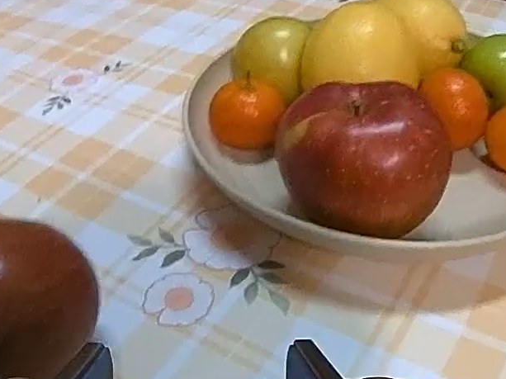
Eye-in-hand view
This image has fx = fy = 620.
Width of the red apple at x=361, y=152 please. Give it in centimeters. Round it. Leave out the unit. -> 6
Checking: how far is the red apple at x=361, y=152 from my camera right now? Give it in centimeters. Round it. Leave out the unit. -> 20
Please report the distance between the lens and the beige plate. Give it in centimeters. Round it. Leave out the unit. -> 25
